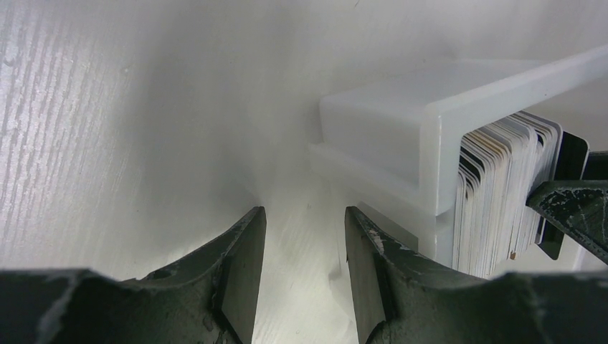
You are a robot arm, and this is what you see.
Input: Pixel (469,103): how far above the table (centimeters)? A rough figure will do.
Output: 8
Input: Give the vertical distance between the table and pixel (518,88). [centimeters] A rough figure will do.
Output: 8
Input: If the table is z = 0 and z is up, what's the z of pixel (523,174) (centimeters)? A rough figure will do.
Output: 8
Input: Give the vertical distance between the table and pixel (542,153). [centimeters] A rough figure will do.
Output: 8
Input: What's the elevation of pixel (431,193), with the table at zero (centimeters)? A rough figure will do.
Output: 8
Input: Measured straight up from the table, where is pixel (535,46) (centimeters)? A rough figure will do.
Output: 0
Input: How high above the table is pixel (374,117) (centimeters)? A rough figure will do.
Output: 5
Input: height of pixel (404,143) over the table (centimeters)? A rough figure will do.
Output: 6
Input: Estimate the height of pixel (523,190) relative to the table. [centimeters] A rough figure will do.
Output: 8
